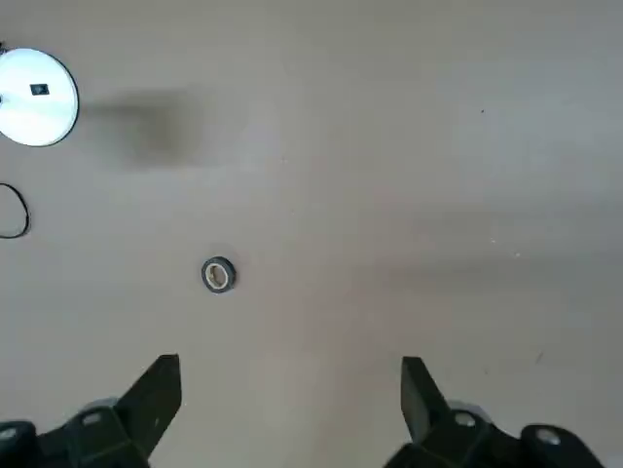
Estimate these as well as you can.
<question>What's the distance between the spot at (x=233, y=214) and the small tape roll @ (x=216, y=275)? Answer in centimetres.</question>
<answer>9.9cm.</answer>
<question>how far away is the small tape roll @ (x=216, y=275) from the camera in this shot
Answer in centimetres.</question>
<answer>58.6cm.</answer>
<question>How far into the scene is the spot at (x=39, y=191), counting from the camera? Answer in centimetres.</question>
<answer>59.6cm.</answer>
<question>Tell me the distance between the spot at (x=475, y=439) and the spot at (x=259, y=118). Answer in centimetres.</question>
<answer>53.7cm.</answer>
